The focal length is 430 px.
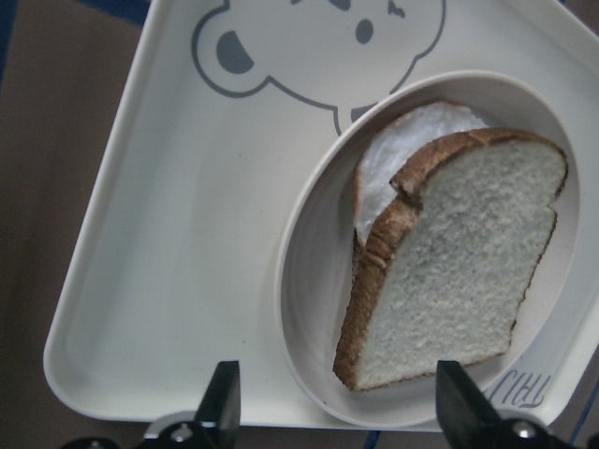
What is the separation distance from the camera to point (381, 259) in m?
0.19

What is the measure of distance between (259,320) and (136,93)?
0.12 metres

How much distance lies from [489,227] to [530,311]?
13.4 cm

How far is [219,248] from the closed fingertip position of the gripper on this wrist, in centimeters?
8.4

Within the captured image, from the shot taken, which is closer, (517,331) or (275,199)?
(275,199)

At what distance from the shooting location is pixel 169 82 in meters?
0.18

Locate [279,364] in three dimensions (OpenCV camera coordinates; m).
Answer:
(-0.013, 0.077, 0.242)

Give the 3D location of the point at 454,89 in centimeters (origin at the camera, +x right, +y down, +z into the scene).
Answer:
(7.6, -6.8, 21.5)

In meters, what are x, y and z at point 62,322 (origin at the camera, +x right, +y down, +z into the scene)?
(-0.101, 0.040, 0.182)

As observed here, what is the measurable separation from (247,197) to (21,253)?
0.313ft

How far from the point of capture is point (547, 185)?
210 mm

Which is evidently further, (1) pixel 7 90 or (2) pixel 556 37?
(2) pixel 556 37

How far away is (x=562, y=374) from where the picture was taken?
0.35 meters

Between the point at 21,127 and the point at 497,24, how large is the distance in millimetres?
234

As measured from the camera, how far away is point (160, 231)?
0.19m

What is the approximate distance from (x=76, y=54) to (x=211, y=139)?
0.195ft

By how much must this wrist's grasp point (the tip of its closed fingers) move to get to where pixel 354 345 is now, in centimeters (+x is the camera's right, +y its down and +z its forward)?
(1.3, 0.2, 5.5)

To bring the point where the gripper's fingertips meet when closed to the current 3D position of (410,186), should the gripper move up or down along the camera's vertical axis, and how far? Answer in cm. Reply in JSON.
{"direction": "up", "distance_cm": 7.4}

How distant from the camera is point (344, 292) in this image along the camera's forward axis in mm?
248

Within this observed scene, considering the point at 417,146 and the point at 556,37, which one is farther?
the point at 556,37

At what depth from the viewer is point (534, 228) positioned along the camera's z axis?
0.22m

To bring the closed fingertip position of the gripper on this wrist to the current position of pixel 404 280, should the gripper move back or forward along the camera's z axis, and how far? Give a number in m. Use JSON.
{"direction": "forward", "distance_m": 0.045}

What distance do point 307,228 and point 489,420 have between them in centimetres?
12.7

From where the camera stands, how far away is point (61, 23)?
0.16 m

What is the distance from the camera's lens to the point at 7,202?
0.17 m

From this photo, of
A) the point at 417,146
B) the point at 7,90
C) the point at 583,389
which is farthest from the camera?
the point at 583,389

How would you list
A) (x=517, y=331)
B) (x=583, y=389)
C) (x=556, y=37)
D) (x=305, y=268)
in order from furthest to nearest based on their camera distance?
1. (x=583, y=389)
2. (x=517, y=331)
3. (x=556, y=37)
4. (x=305, y=268)
